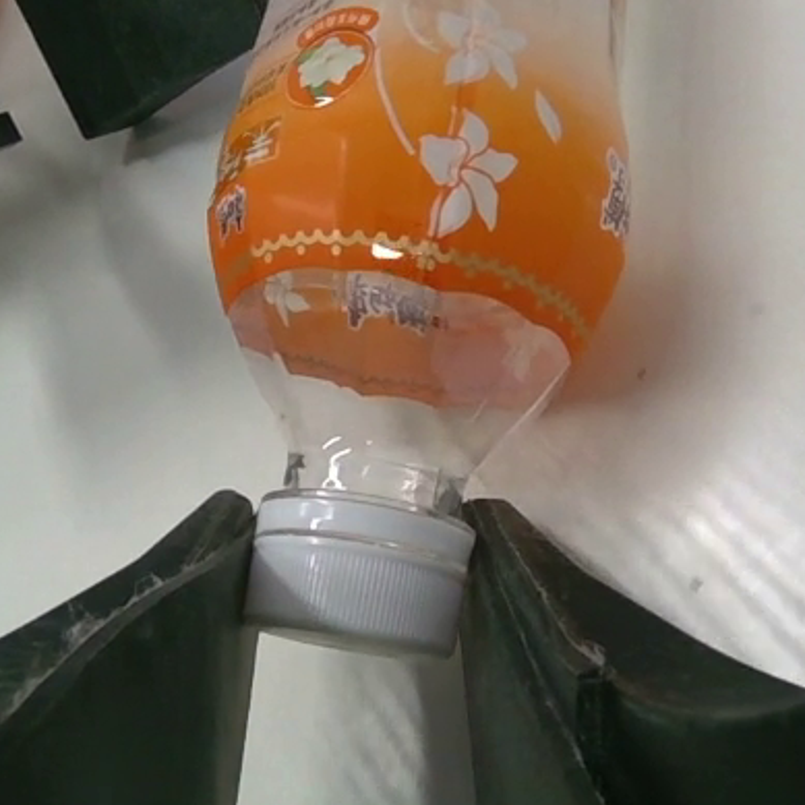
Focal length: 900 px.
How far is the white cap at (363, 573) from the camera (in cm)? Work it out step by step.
True size ≈ 2.8 cm
Opposite edges: (254, 555), (462, 590)
Size in pixels = √((462 − 254)² + (590 − 555)²) = 211 px
Depth = focal length × true size / size in pixels = 900 × 2.8 / 211 = 11.9 cm
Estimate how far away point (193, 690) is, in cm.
9.2
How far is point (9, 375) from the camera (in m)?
0.26
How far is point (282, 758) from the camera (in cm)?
16.1
